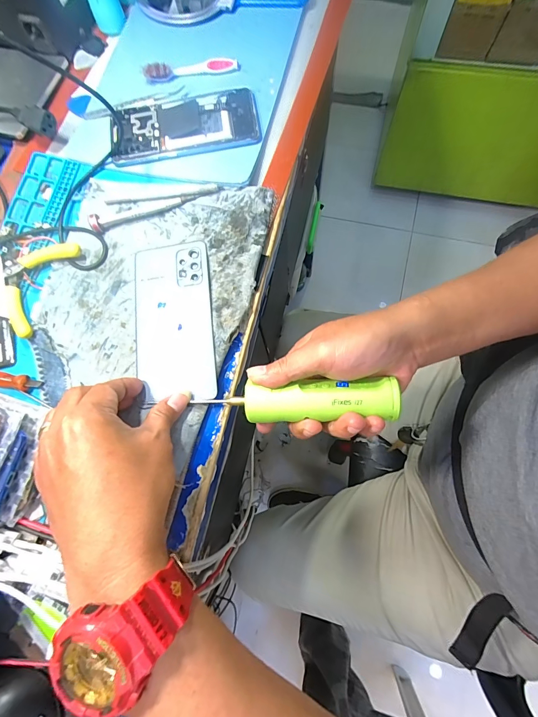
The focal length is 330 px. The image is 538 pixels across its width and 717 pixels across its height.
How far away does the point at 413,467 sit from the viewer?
18.92 inches

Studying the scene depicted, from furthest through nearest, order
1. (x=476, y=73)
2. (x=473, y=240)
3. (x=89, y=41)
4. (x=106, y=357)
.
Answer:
(x=473, y=240) > (x=476, y=73) > (x=89, y=41) > (x=106, y=357)

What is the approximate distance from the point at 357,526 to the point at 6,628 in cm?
39.0

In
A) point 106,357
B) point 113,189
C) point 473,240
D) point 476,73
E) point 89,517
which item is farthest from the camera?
point 473,240

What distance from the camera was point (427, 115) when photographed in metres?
0.955

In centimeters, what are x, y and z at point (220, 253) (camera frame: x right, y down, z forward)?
(-4.7, -10.2, 31.9)

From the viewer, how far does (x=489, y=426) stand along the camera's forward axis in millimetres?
317

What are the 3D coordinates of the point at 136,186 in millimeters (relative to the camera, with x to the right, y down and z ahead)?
(-138, -179, 342)

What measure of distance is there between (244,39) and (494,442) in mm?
555

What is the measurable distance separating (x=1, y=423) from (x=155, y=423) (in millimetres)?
121

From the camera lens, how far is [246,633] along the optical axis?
0.930m

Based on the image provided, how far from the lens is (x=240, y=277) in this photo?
316 mm

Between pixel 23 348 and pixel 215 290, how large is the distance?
0.190 metres

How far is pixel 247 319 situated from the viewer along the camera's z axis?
31.3 cm

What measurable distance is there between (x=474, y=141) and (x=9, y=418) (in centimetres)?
131.5

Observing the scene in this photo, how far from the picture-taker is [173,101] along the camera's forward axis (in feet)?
1.177

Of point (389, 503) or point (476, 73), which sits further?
point (476, 73)

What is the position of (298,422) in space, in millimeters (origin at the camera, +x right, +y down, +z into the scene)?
(23, 51, 263)

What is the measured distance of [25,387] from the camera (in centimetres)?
29.6

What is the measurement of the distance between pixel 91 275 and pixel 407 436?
464mm

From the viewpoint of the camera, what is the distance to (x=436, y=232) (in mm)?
1221

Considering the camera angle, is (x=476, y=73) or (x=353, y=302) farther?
(x=353, y=302)

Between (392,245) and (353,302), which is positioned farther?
(353,302)
